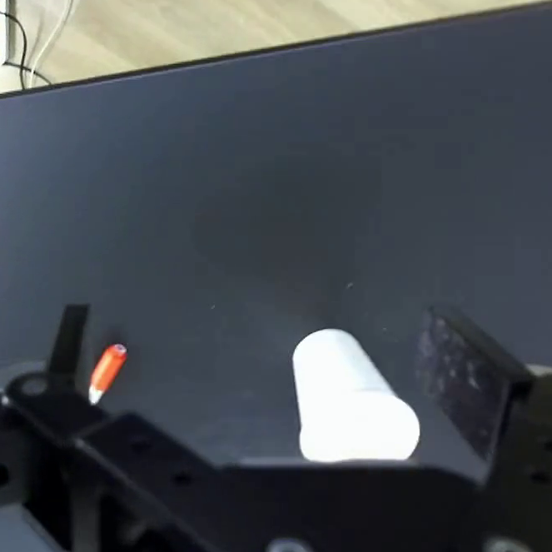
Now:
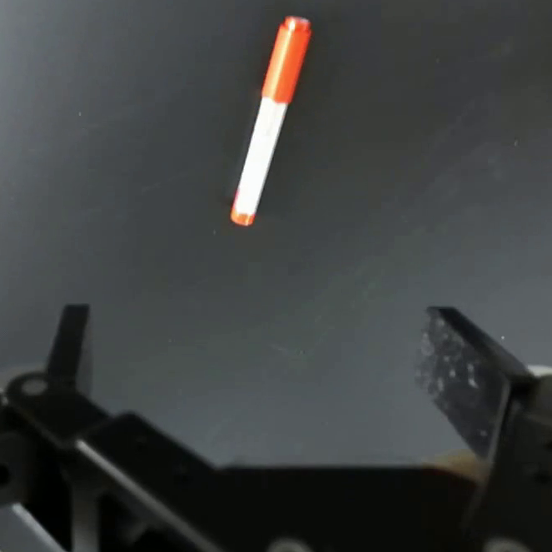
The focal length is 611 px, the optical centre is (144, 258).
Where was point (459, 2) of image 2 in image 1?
[218, 363]
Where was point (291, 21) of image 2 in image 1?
[111, 350]
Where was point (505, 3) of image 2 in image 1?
[246, 371]
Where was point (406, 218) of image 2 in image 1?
hidden
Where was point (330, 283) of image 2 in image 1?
hidden
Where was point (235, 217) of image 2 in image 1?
hidden
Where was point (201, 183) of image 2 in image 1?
hidden
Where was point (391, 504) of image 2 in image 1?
on the gripper
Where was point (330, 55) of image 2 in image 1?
[137, 368]
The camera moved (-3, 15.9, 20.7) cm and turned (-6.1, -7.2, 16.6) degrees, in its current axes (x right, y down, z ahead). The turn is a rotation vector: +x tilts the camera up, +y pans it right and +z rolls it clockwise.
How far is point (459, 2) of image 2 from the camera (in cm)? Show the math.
Match in image 1: (218, 363)
Lens distortion: small
Without the rotation = (218, 363) rotated by (6.1, 7.2, -16.6) degrees = (314, 263)
Disparity in y = 263 - 2 = 261 px
Pixels from centre = 263 - 258 = 5 px
Depth = (focal length * move down - pixels from centre * move ahead) / disparity = (611 * 15.9 - 5 * 20.7) / 261 = (9714.9 - 103.5) / 261 = 9611.4 / 261 = 36.8 cm
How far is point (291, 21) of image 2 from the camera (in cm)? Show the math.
Match in image 1: (111, 350)
Lens distortion: small
Without the rotation = (111, 350) rotated by (6.1, 7.2, -16.6) degrees = (205, 280)
Disparity in y = 280 - 21 = 259 px
Pixels from centre = 280 - 258 = 22 px
Depth = (focal length * move down - pixels from centre * move ahead) / disparity = (611 * 15.9 - 22 * 20.7) / 259 = (9714.9 - 455.4) / 259 = 9259.5 / 259 = 35.8 cm
